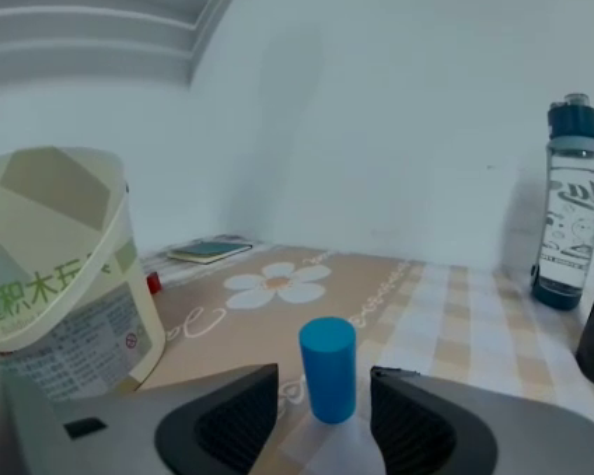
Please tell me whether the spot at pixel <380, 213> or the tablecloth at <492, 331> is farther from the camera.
spot at pixel <380, 213>
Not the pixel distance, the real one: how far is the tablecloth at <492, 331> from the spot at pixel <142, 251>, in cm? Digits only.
99.3
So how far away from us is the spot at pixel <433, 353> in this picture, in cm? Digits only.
13.5
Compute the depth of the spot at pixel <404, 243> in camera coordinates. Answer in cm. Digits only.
38.0
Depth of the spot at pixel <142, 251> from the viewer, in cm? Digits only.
73.8
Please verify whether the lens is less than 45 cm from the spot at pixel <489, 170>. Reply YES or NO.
YES
